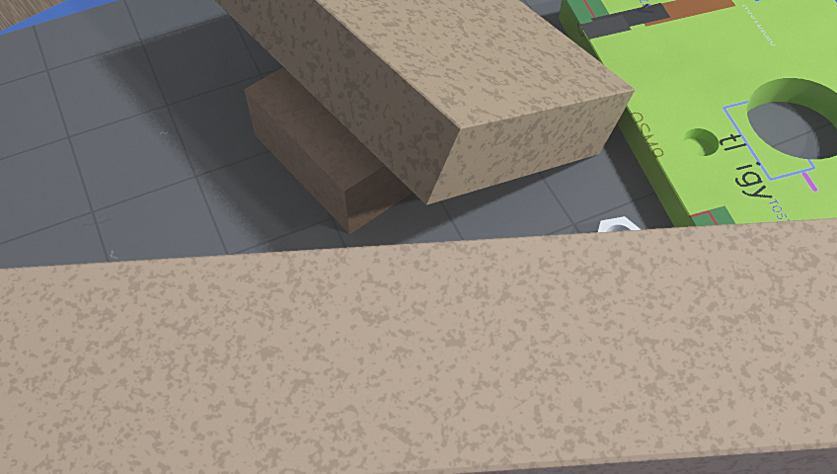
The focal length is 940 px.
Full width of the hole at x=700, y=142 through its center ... 0.5 inches
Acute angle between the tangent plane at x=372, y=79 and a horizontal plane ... 64 deg
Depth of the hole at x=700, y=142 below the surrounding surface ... 0.2 inches
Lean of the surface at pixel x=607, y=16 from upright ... 90 deg
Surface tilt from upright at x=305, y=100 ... 90 deg
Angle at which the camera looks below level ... 56 deg
